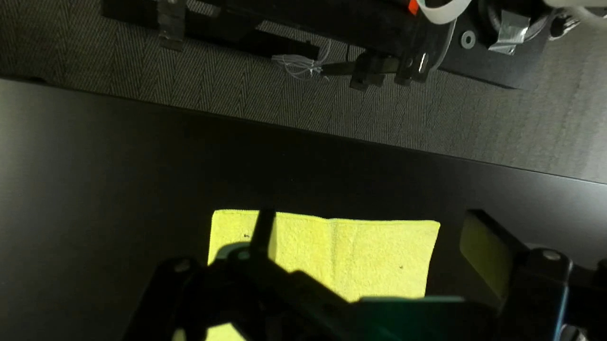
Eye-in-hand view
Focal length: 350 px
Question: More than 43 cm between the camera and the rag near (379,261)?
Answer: yes

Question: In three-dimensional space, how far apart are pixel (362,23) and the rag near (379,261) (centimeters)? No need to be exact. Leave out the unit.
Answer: 36

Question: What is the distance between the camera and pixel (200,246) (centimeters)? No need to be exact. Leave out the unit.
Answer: 45

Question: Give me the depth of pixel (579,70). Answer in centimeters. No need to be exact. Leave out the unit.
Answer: 155

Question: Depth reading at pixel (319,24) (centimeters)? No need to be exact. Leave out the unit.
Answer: 34

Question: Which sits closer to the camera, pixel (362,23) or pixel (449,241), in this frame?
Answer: pixel (362,23)

